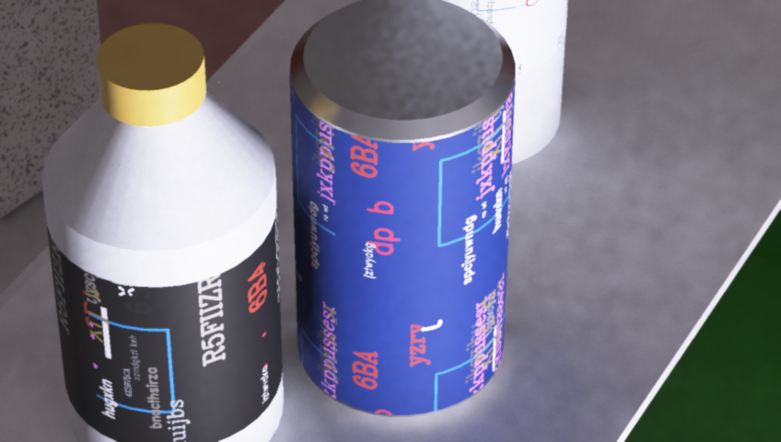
From the lens, the can @ [402, 203] is about 0.756 metres away.
Seen from the camera, the spot at pixel [114, 364] lies at a depth of 0.770 metres.
Looking through the camera, the spot at pixel [381, 139] is about 0.741 metres away.
